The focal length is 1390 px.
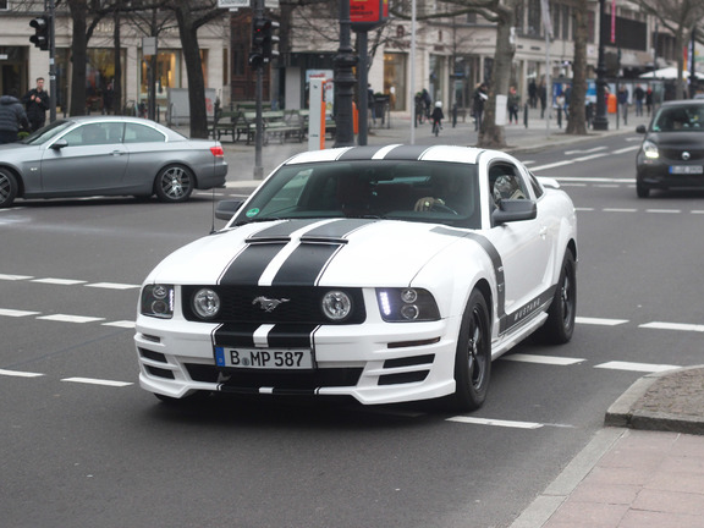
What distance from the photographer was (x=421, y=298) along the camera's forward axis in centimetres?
711

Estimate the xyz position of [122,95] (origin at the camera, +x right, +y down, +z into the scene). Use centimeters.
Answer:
(-1179, -865, 7140)

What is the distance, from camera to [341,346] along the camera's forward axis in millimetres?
6914

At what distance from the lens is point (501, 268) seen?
324 inches

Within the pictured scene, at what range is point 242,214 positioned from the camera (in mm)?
8638

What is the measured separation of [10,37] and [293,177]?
206ft

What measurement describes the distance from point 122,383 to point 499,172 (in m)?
2.81

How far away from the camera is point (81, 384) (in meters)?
8.53

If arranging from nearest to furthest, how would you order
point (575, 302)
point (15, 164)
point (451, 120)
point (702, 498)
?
1. point (702, 498)
2. point (575, 302)
3. point (15, 164)
4. point (451, 120)

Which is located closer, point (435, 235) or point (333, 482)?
point (333, 482)

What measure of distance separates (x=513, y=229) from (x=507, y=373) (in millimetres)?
926

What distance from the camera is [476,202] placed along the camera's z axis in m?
8.49

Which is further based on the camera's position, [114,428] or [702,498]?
[114,428]

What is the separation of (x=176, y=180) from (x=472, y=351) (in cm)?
1656

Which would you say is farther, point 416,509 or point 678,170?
point 678,170

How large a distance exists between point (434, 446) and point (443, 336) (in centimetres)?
60

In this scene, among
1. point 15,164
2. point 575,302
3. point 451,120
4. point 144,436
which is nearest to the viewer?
point 144,436

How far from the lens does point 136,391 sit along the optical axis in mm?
8308

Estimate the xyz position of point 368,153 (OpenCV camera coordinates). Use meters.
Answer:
(0.10, -0.70, 8.77)

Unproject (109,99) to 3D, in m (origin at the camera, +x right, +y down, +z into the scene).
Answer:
(-10.51, -7.12, 60.12)

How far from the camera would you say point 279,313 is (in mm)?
7018

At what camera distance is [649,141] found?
25.1 metres

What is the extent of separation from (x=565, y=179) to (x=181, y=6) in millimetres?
15239
